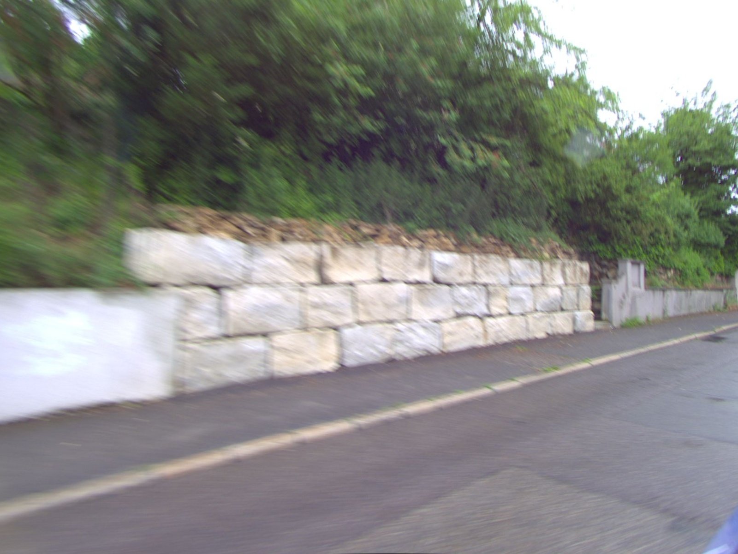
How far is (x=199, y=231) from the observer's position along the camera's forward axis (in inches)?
286

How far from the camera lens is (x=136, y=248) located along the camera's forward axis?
615cm

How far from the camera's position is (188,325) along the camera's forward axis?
20.2ft

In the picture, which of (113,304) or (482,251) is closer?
(113,304)

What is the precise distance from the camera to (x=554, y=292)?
11856 millimetres

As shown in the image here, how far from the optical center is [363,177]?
9.48 m

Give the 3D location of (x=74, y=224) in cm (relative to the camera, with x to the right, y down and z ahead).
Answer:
(-385, -67, 622)

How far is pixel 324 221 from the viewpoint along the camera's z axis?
832 centimetres

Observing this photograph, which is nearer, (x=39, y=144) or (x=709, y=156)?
(x=39, y=144)

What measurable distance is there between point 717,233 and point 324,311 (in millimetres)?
21360

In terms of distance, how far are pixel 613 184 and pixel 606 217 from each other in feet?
3.76

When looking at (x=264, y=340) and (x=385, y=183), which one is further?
(x=385, y=183)

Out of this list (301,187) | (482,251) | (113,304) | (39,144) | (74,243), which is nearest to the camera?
(113,304)

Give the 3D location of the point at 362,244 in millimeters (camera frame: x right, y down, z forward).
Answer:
(-115, -558, 8247)

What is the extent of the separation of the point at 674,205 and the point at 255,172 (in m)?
16.6

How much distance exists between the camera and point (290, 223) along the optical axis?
26.9 ft

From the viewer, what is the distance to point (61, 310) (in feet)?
17.4

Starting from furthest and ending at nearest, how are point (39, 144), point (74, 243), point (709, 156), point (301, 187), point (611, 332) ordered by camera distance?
point (709, 156)
point (611, 332)
point (301, 187)
point (39, 144)
point (74, 243)

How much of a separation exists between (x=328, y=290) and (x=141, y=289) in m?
2.85

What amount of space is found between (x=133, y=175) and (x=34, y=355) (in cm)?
311

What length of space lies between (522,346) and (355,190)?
4899 mm

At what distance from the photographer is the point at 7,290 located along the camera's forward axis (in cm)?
516

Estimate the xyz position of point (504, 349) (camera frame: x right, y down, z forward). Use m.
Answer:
(2.89, 1.48, 9.60)
